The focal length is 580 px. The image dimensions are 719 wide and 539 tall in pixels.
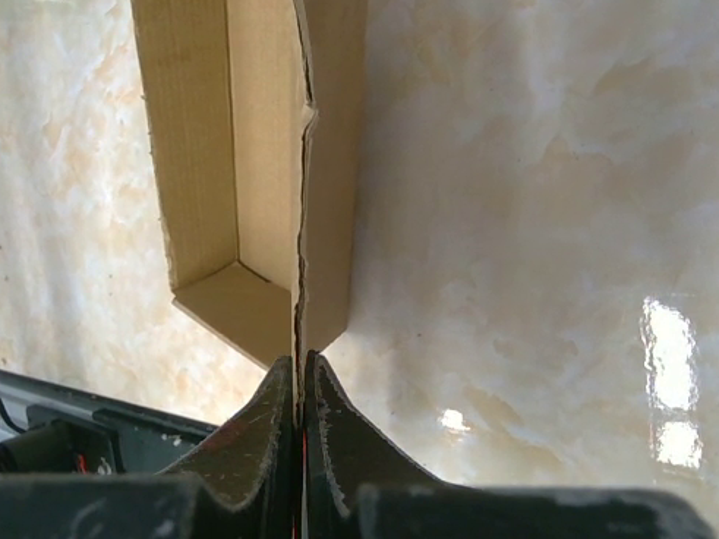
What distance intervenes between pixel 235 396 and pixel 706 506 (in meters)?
0.273

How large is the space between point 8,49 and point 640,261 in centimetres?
56.5

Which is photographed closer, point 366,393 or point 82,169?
point 366,393

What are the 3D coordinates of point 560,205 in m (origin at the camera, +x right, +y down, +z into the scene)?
(0.079, -0.025, 0.234)

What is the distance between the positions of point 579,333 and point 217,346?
243 millimetres

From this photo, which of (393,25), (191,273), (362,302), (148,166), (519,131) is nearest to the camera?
(519,131)

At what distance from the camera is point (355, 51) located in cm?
22.4

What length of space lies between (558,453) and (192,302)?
203mm

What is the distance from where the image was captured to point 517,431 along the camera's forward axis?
261 millimetres

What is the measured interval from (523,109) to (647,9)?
52 mm

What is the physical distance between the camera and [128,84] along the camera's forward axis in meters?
0.405

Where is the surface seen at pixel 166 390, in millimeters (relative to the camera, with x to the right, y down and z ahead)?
(-153, 96, 442)

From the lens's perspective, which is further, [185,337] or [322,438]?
[185,337]

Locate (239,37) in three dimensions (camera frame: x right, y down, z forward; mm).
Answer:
(-59, -113, 278)

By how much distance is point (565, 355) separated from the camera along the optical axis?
9.52 inches

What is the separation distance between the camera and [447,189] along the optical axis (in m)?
0.263

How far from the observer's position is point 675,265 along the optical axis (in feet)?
0.696

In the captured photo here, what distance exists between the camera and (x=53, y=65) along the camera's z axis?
18.47 inches

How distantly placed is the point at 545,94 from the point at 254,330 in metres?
0.178

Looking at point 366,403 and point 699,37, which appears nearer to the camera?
point 699,37

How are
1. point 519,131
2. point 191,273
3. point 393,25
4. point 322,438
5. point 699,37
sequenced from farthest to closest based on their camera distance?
1. point 191,273
2. point 393,25
3. point 519,131
4. point 699,37
5. point 322,438

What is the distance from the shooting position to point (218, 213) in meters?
0.327

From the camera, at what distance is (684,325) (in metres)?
0.214
